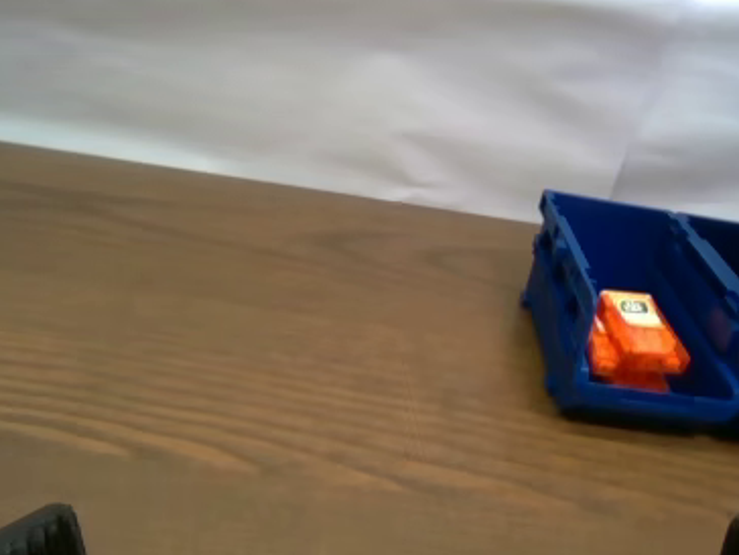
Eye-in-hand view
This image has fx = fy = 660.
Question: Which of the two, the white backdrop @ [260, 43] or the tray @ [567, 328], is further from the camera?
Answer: white backdrop

